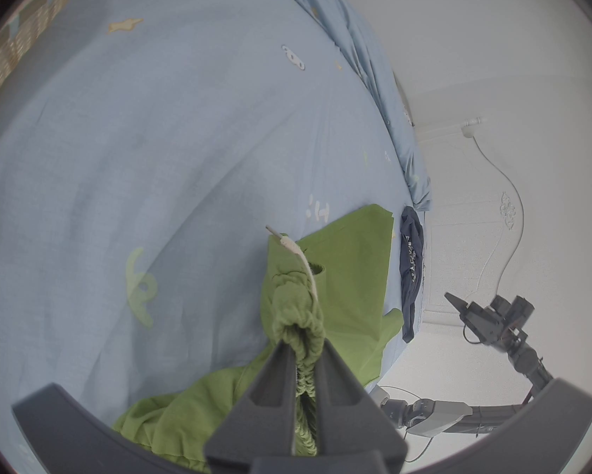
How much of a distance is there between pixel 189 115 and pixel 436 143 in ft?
5.21

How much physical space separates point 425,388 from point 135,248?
1.44 m

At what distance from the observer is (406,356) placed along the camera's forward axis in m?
0.92

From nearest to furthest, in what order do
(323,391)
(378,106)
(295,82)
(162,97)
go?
(323,391) < (162,97) < (295,82) < (378,106)

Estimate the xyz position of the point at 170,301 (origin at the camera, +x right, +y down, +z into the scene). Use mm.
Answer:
(-96, 49, 119)

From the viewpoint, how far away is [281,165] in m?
0.20

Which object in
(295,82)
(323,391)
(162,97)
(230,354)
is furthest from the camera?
(295,82)

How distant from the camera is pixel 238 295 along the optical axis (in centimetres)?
15.9

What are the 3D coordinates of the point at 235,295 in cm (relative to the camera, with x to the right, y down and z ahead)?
(-5.5, 5.3, 15.6)

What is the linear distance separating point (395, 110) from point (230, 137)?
1.964 feet

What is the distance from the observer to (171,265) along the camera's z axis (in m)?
0.12

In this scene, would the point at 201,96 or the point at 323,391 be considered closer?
the point at 323,391

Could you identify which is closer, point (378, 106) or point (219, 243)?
point (219, 243)

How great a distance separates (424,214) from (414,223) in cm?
60.1

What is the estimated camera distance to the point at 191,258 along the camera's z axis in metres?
0.13

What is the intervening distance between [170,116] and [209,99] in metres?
0.05

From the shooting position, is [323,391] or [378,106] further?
[378,106]

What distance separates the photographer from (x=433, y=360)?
78.8 centimetres

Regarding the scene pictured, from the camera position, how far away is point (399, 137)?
0.54m

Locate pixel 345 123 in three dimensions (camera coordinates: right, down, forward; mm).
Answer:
(101, -236, 332)

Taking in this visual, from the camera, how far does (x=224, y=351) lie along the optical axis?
0.14 metres

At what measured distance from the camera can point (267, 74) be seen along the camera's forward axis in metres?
0.19

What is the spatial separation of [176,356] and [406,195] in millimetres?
810
